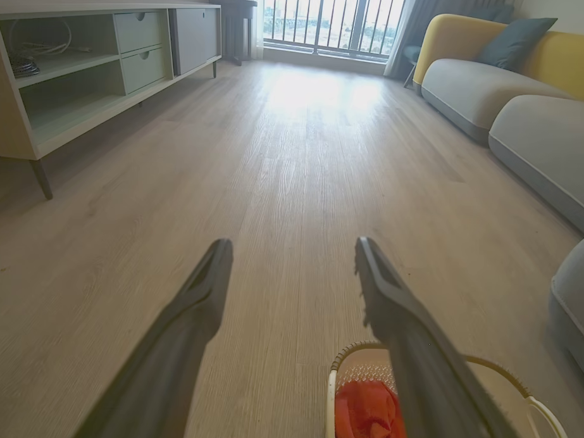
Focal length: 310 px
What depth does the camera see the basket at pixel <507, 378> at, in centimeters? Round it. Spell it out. Forty-five centimetres.
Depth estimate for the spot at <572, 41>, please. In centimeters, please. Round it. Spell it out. One hundred seventy-three centimetres.
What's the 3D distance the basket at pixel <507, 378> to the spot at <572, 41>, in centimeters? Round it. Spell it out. Two hundred thirty-two centimetres.
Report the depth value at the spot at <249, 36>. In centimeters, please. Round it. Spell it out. Three hundred eighteen centimetres.
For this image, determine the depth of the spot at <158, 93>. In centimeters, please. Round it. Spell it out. Two hundred two centimetres.
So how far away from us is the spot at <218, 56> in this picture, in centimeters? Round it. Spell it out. Two hundred forty centimetres.
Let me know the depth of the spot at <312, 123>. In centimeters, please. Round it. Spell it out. One hundred eighty-three centimetres.
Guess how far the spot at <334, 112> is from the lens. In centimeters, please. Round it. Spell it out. Two hundred five centimetres.
